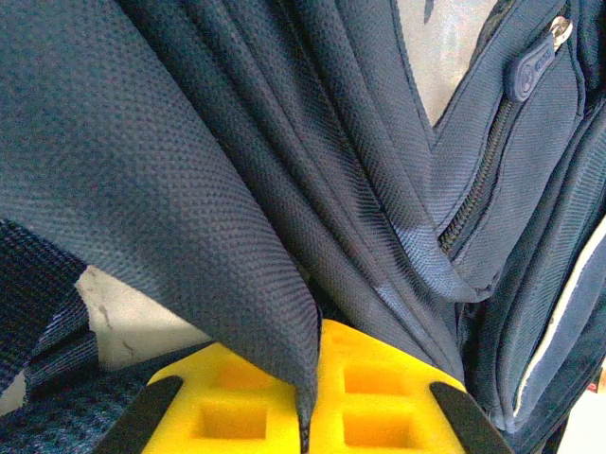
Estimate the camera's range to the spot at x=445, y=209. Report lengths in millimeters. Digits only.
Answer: 120
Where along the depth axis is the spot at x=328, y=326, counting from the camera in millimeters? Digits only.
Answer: 85
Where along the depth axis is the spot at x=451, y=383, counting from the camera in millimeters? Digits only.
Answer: 64
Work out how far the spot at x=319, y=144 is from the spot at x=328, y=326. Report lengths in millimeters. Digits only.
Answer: 45
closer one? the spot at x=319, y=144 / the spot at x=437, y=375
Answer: spot at x=437, y=375
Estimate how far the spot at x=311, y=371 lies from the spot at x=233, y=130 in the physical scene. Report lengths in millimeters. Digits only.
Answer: 52
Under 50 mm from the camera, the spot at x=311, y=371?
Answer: No.
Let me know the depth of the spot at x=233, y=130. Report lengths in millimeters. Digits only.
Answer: 81
